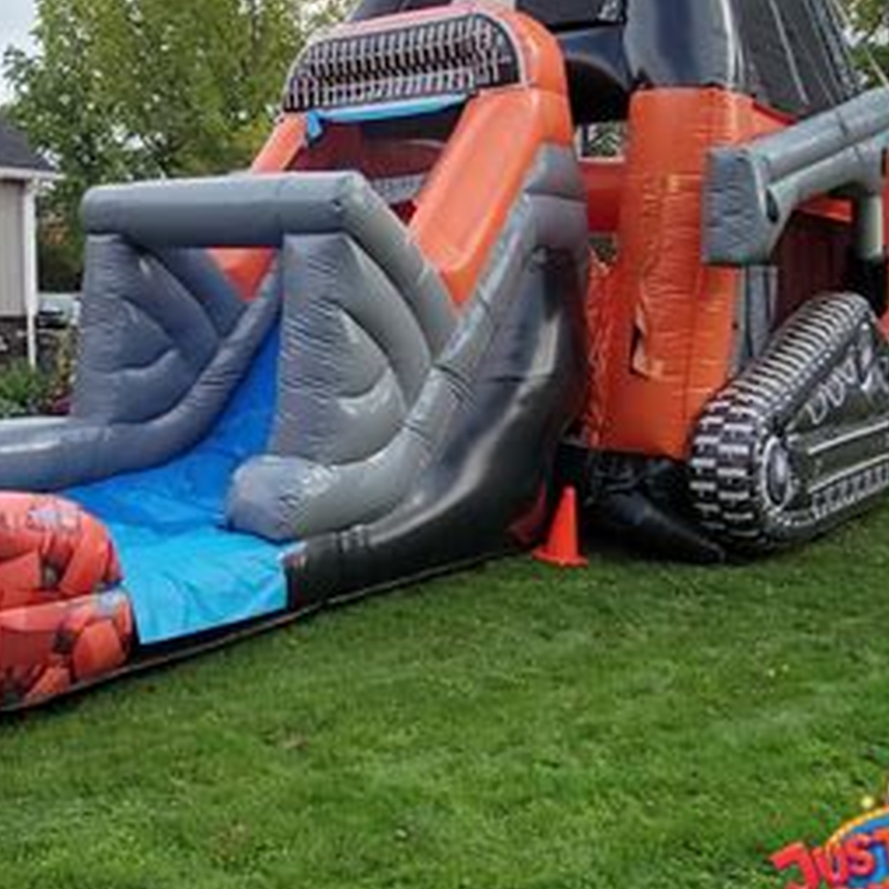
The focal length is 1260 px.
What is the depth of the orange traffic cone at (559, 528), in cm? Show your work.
Endpoints: (564, 486), (575, 568)
Real span ≈ 38.2 cm
Apparent span = √((575 − 564)² + (568 − 486)²) = 83 px
Distance from the camera = focal length × real span ÷ apparent span = 1260 × 38.2 ÷ 83 = 579.9 cm
